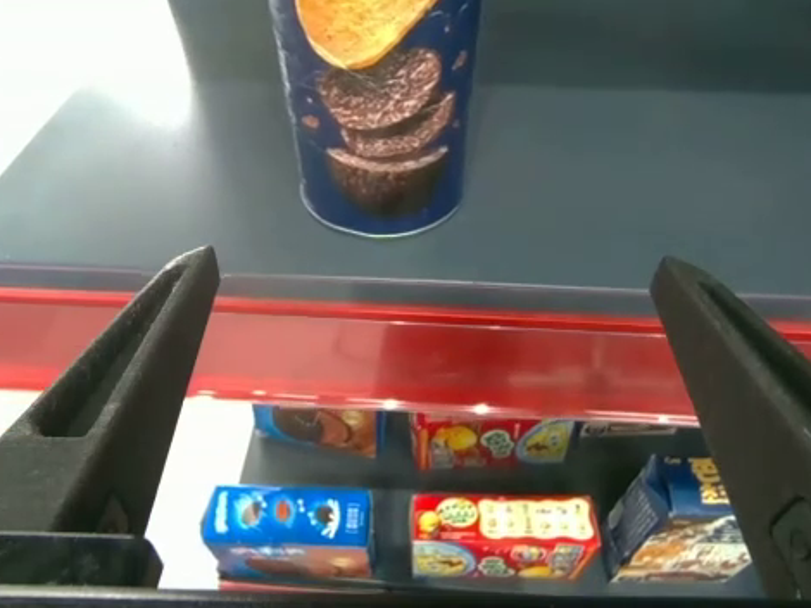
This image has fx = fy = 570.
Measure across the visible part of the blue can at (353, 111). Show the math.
Real span ≈ 6.0 cm
Opposite edges: (290, 111), (466, 111)
Span in the image = 466 − 290 = 176 px
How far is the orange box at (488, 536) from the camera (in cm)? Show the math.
Real span ≈ 15.2 cm
Opposite edges: (411, 535), (599, 538)
Span in the image = √((599 − 411)² + (538 − 535)²) = 188 px
Distance from the camera = focal length × real span / span in the image = 570 × 15.2 / 188 = 46.1 cm
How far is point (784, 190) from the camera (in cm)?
22.7
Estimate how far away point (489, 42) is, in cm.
31.2
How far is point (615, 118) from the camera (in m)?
0.263
